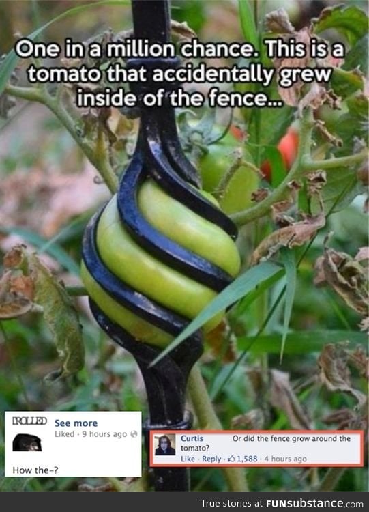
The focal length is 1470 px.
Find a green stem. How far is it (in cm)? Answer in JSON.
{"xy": [297, 171], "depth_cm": 61.6}
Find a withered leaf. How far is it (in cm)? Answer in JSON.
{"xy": [58, 318], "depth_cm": 63.7}
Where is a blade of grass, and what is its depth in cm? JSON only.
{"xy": [225, 300], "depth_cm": 59.1}
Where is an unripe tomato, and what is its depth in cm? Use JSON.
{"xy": [154, 268], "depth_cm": 59.9}
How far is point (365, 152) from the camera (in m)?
0.624
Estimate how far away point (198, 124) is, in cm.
67.5
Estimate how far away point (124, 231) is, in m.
0.606
